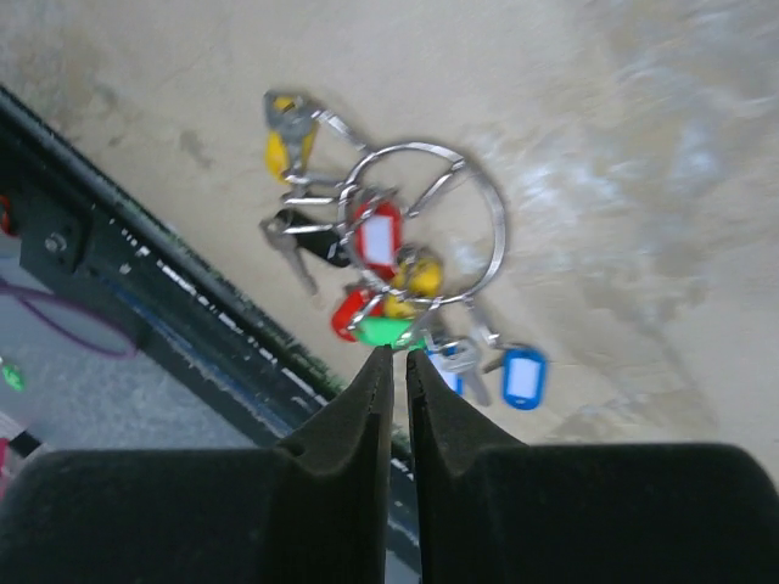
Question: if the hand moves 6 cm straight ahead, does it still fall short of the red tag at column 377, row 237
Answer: Yes

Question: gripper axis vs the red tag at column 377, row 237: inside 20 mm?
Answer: No

